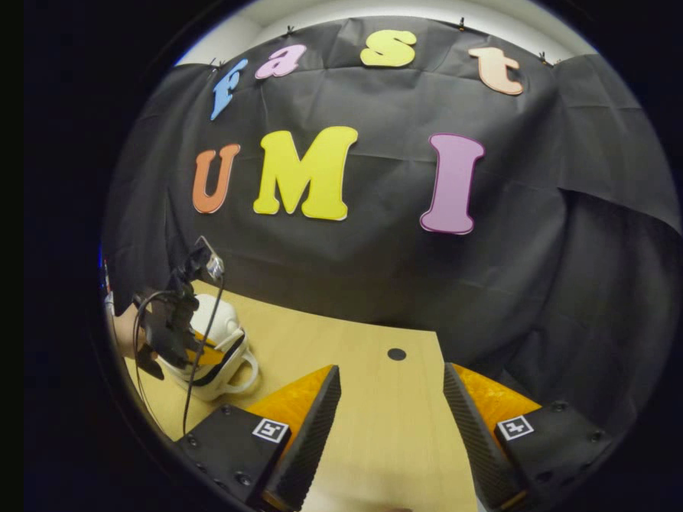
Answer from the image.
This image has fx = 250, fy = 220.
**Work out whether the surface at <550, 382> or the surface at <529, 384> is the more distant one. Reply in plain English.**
The surface at <529, 384> is deeper.

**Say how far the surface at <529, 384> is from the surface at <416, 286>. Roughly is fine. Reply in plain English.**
About 61 cm, straight-line.

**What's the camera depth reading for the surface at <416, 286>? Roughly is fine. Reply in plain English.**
It's roughly 70 cm from the lens.

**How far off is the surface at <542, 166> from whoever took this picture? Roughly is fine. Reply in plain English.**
Estimated at 56 cm.

